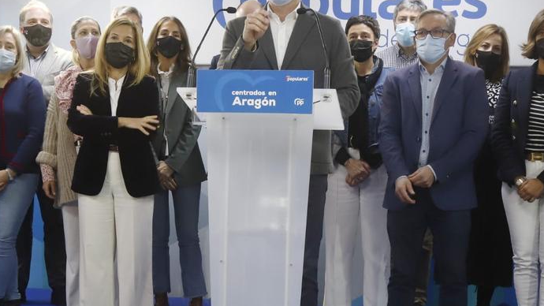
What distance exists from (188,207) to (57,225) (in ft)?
3.50

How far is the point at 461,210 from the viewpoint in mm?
3034

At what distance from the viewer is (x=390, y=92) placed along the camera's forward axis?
321 centimetres

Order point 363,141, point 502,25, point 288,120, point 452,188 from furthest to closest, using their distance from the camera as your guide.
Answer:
point 502,25 → point 363,141 → point 452,188 → point 288,120

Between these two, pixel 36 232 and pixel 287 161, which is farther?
pixel 36 232

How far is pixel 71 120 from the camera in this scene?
10.7ft

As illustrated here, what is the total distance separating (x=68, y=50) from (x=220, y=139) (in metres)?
3.18

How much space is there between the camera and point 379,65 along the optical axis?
373cm

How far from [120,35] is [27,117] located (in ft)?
3.12

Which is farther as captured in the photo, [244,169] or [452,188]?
[452,188]

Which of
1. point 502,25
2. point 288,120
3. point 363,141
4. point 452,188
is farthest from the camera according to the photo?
point 502,25

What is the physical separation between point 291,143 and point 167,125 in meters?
1.63

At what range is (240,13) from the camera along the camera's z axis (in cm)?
448

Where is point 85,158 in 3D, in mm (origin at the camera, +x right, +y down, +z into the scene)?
(-921, 30, 3269)

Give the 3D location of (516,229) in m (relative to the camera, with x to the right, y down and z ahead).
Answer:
(1.19, 0.37, 3.16)

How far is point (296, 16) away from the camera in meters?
2.75

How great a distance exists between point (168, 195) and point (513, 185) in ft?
6.47

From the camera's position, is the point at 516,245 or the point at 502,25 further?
the point at 502,25

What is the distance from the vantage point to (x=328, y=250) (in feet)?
12.4

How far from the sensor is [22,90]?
385 centimetres

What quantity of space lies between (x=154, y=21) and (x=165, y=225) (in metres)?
1.90

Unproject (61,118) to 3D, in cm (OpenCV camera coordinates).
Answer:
(-114, -18, 357)

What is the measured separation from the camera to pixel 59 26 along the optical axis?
5244mm
